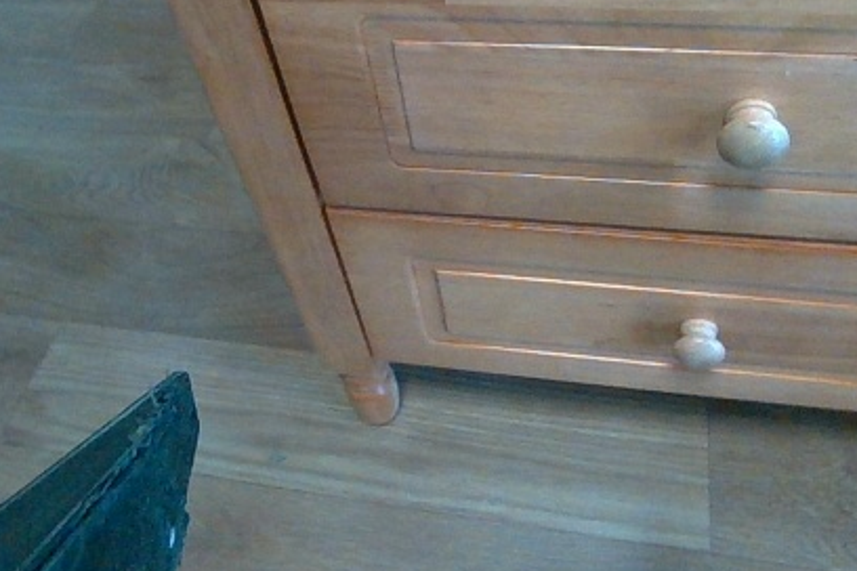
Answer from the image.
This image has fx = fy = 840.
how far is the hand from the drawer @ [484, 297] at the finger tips Roughly 346 mm.
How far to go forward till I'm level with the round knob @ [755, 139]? The round knob @ [755, 139]: 196 mm.
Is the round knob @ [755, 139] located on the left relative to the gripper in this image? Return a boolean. False
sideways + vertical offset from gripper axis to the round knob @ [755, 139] Go 99 mm to the right and 59 mm down.
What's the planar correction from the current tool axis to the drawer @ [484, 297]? In the tool frame, pointing the fingers straight at the drawer @ [484, 297] calls for a shift of 6 mm to the right and 195 mm down.
